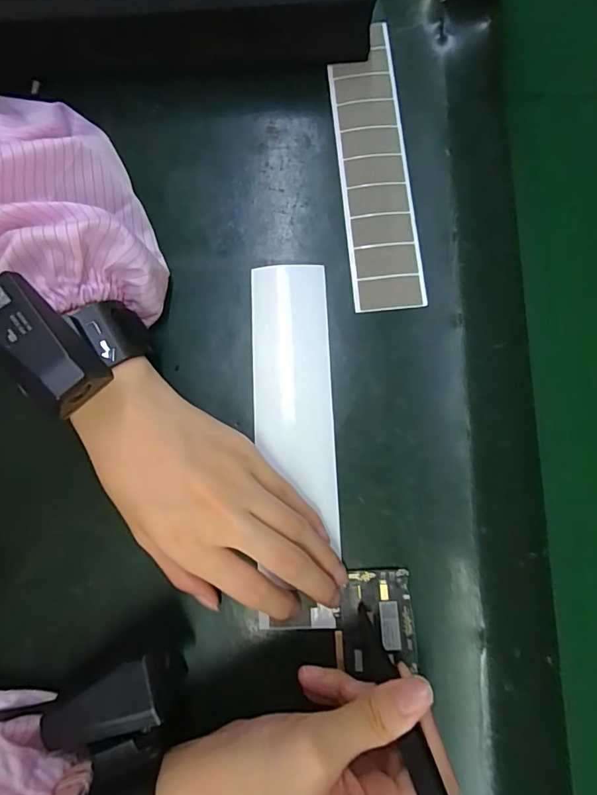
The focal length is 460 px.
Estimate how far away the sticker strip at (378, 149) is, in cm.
31.7
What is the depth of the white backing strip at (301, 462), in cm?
28.4
